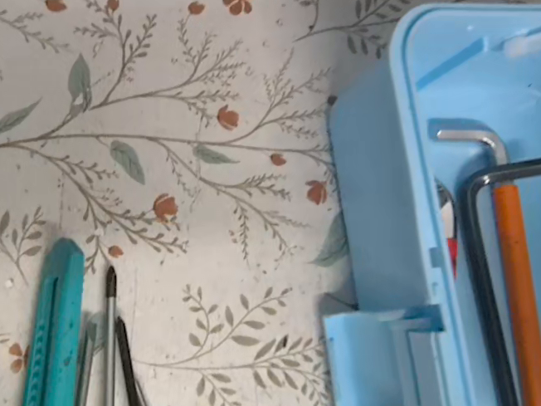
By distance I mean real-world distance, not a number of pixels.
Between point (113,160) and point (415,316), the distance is 14 centimeters.
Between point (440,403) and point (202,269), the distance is 11 centimeters.
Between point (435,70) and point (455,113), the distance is 4 centimeters.
